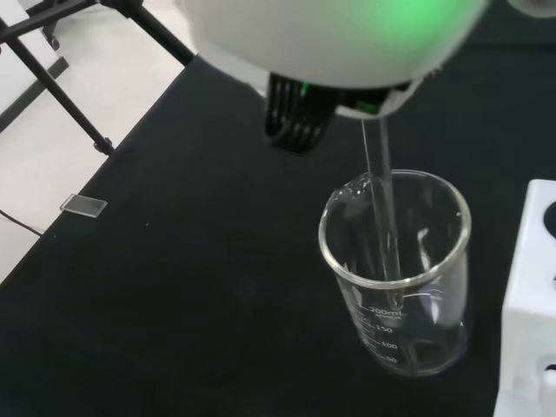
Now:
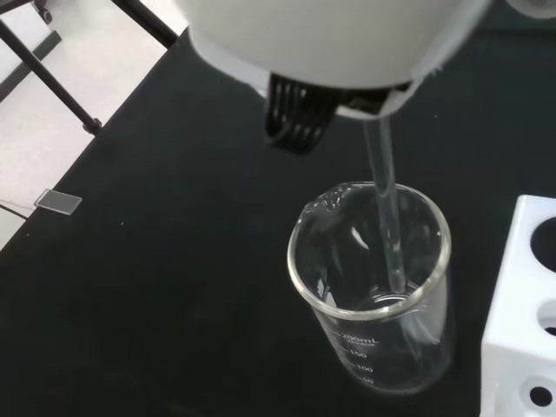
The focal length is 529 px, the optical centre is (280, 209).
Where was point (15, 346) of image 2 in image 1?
[45, 340]
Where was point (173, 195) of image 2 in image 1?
[195, 199]
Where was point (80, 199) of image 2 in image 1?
[105, 202]
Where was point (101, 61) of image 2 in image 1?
[107, 86]
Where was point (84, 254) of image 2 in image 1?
[111, 254]
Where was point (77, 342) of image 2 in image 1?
[107, 335]
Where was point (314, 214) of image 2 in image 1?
[341, 201]
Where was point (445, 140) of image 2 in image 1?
[455, 143]
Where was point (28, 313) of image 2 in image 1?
[57, 309]
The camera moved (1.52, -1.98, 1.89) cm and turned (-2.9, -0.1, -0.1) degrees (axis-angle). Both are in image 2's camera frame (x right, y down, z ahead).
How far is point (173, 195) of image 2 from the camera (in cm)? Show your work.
Match in image 1: (195, 199)
Lens distortion: small
With the camera's turn undone = (195, 199) rotated by (2.9, 0.1, 0.1) degrees = (196, 172)
Disparity in x = 196 - 173 = 23 px
Pixels from centre = 196 - 280 = -84 px
Depth = (focal length · move right - pixels from centre · move ahead) / disparity = (529 · 1.52 - (-84) · 1.89) / 23 = (804.08 - (-158.76)) / 23 = 962.84 / 23 = 41.9 cm
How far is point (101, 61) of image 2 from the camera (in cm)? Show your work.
Match in image 1: (107, 86)
Lens distortion: small
With the camera's turn undone = (107, 86) rotated by (2.9, 0.1, 0.1) degrees = (106, 57)
Disparity in x = 106 - 101 = 5 px, too small to triangulate
Depth by eye ≈ 200.8 cm
